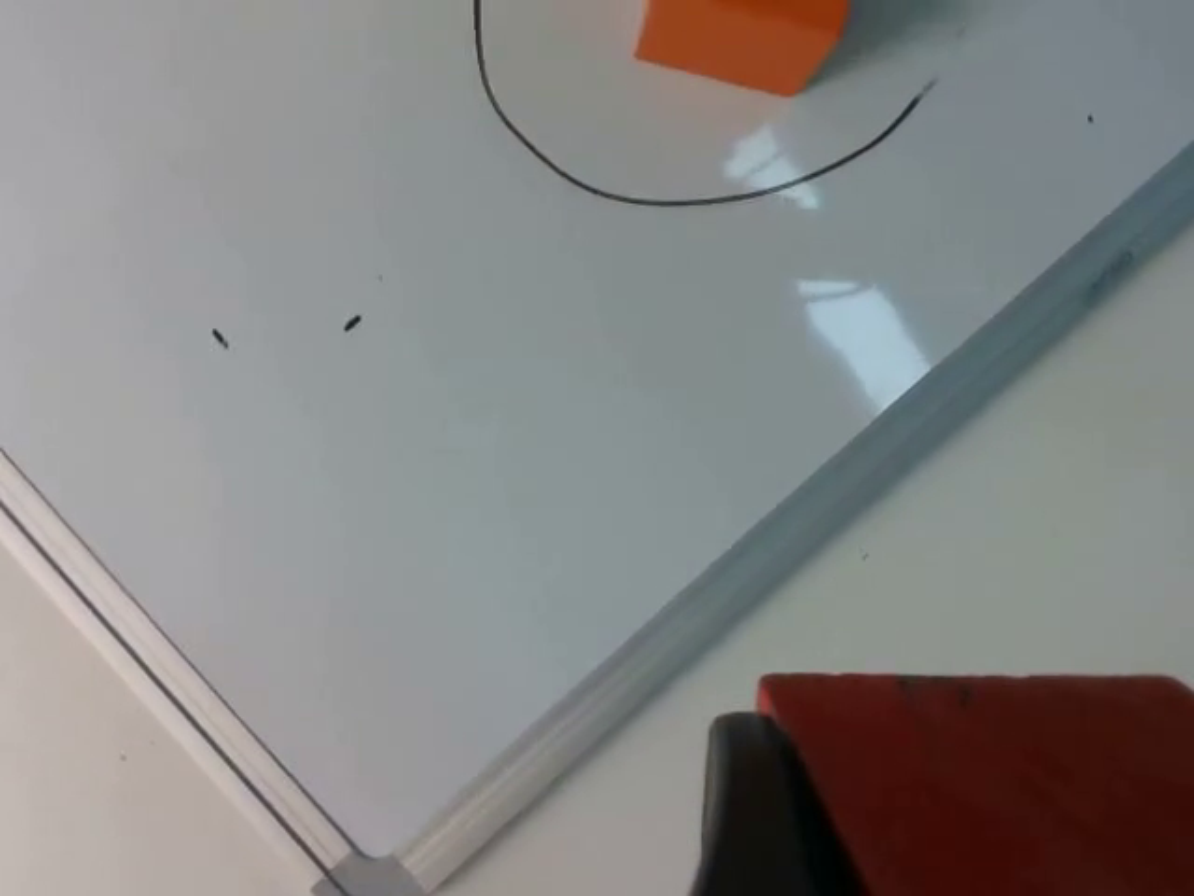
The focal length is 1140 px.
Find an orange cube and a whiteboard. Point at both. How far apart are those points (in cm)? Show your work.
Orange cube: pixel (765, 45), depth ≈ 31.4 cm
Whiteboard: pixel (400, 523), depth ≈ 33.9 cm
Offset in the image plane ≈ 16.8 cm
Depth offset = 33.9 - 31.4 = 2.5 cm
Total distance = √(offset in the image plane² + depth offset²) = √(16.8² + 2.5²) = 17.0 cm
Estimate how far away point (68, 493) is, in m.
0.333
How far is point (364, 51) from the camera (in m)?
0.337
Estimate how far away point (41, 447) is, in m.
0.333
